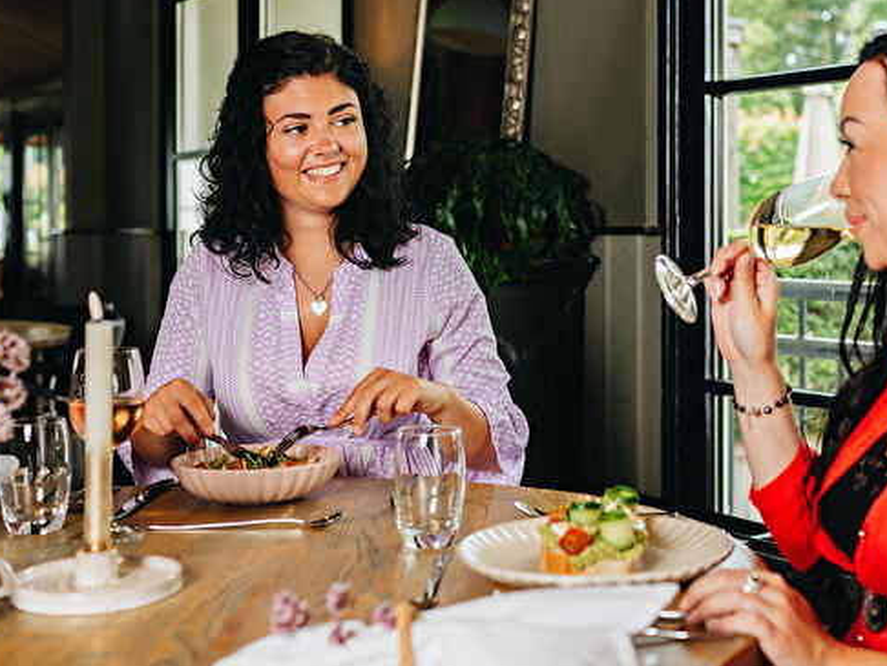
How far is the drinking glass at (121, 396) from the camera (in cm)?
139.8
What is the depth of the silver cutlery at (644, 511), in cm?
160.4
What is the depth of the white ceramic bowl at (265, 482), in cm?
162.3
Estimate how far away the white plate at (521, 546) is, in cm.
137.7
